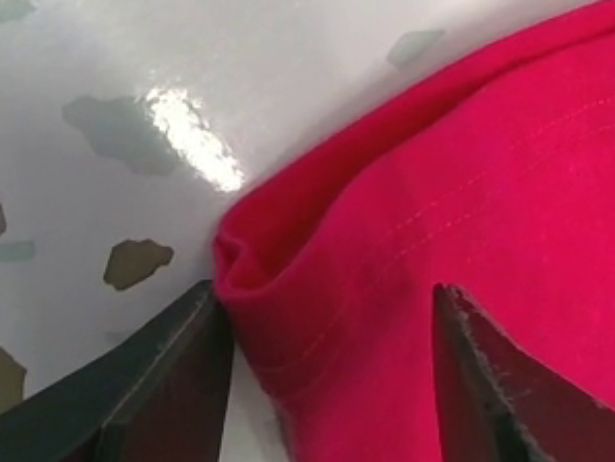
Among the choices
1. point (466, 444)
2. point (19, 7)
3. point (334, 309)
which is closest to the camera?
point (466, 444)

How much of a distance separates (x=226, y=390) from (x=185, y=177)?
0.040 meters

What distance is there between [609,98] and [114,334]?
112 mm

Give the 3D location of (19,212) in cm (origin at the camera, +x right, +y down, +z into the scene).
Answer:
(-4.8, -0.3, 14.0)

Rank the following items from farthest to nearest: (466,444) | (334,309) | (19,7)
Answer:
(334,309), (19,7), (466,444)

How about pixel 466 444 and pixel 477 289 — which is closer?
pixel 466 444

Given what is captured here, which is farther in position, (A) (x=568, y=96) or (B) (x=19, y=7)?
(A) (x=568, y=96)

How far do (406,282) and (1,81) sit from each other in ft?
0.273

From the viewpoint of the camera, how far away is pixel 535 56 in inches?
6.29

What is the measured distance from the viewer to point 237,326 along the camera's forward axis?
0.496 ft

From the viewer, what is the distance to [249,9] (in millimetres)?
147

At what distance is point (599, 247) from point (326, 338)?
69 mm

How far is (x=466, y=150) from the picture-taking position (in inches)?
6.24

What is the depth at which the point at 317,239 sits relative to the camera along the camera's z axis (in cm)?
14.9

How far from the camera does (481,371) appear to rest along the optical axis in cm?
10.2

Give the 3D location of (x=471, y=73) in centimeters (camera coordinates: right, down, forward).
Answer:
(3.3, -3.2, 15.8)

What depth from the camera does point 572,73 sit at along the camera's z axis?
16.2cm

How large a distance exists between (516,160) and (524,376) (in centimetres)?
7.6

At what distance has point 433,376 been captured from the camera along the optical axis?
6.42 inches

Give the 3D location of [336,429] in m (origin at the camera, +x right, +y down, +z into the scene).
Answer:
(0.006, 0.039, 0.165)

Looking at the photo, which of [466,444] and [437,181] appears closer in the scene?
[466,444]

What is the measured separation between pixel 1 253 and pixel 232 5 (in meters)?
0.059

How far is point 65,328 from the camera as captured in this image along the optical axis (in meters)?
0.147
